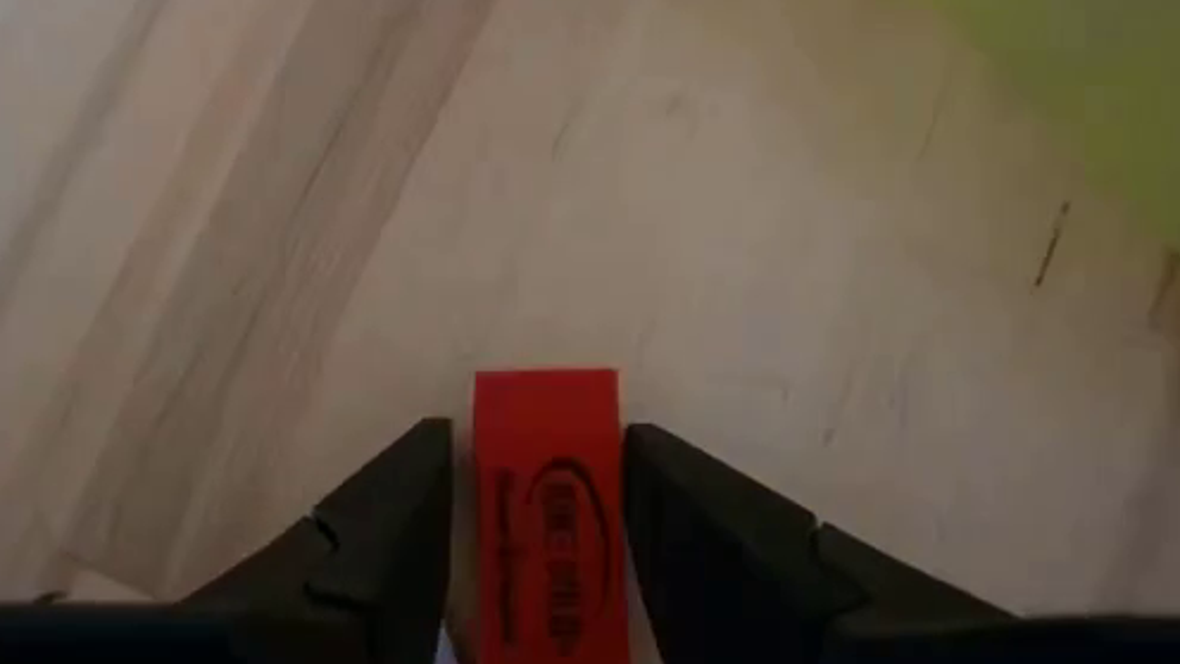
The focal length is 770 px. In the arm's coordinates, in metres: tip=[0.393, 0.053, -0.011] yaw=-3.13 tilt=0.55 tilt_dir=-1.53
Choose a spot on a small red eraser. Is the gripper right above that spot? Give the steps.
Small red eraser: pixel (548, 439)
Where the gripper would land: (553, 466)
Offset right in the image ≈ -0.001 m
Offset up in the image ≈ 0.004 m
Image right, in the arm's axes = (cos(yaw), sin(yaw)) = (cos(-3.13), sin(-3.13)) = (-1.000, -0.012)
Image up, in the arm's axes = (-sin(yaw), cos(yaw)) = (0.012, -1.000)
Move = offset right × image right + offset up × image up = -0.001 × (-1.000, -0.012) + 0.004 × (0.012, -1.000) = (0.001, -0.004) m
Target = tip + move = (0.393, 0.053) + (0.001, -0.004) = (0.394, 0.049) m
Length of the move = √(0.001² + (-0.004)²) = 0.004 m
Lined up (within 0.02 m)? 0.004 < 0.02, so yes
